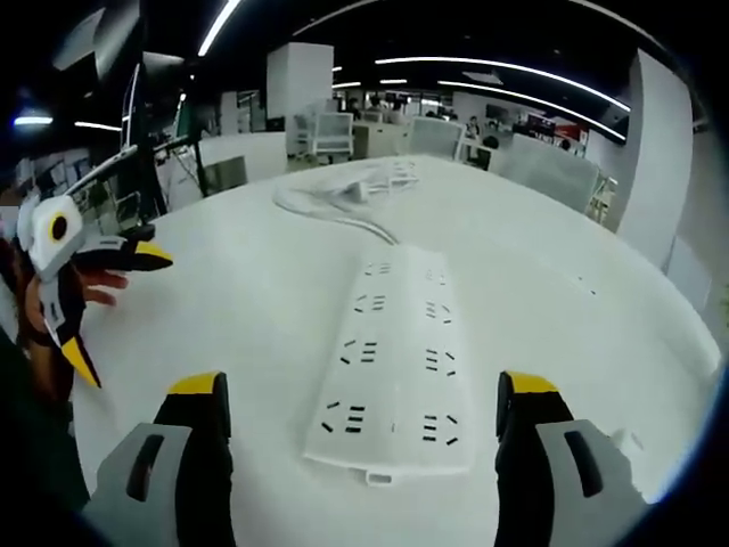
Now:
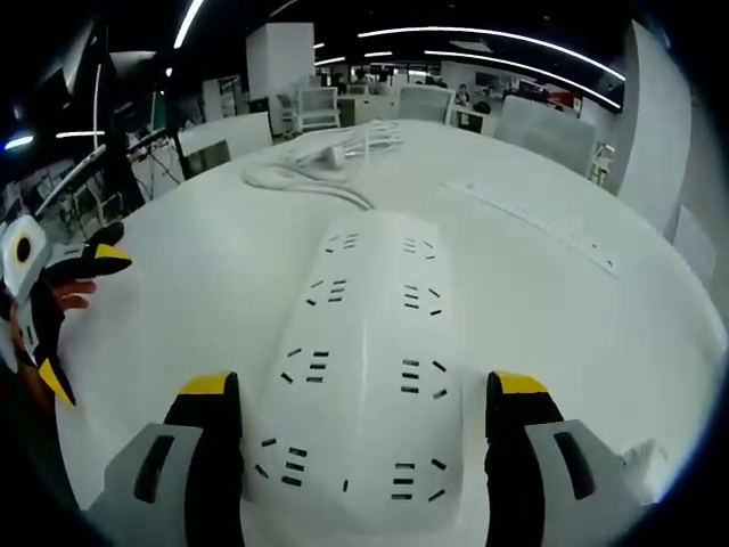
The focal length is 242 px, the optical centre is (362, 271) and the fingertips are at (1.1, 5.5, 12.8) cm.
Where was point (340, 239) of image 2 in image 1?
[376, 267]
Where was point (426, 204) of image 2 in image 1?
[441, 241]
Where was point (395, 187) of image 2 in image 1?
[415, 224]
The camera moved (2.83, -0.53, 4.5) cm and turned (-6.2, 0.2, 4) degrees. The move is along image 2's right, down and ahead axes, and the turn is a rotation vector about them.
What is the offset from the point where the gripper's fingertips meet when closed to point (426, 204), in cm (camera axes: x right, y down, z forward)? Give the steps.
Same point in image 1: (441, 241)
Lens distortion: too large to triangulate
Depth by eye ≈ 26.3 cm
Right of the camera ≈ 7.3 cm
Down from the camera ≈ -7.7 cm
From the fingertips = (right, down, depth) − fingertips = (7.3, -7.7, 26.3) − (1.1, 5.5, 12.8) = (6.2, -13.2, 13.5) cm
Would closing now pinch that exact spot? no
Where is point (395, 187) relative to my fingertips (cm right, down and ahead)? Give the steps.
Same point in image 1: (415, 224)
Lens distortion: small
Corrected for the turn = (415, 224) rotated by (6.2, -0.2, -4) degrees = (411, 192)
Parallax in x = 411 − 395 = 16 px
Pixels from centre = 411 − 362 = 49 px
Depth = (focal length × move right − pixels from centre × move ahead) / parallax = (242 × 2.83 − 49 × 4.5) / 16 = (684.86 − 220.5) / 16 = 464.36 / 16 = 29.0 cm
Right of the camera ≈ 4.2 cm
Down from the camera ≈ -10.6 cm
From the fingertips = (right, down, depth) − fingertips = (4.2, -10.6, 29.0) − (1.1, 5.5, 12.8) = (3.1, -16.1, 16.2) cm
Would closing now pinch that exact spot? no
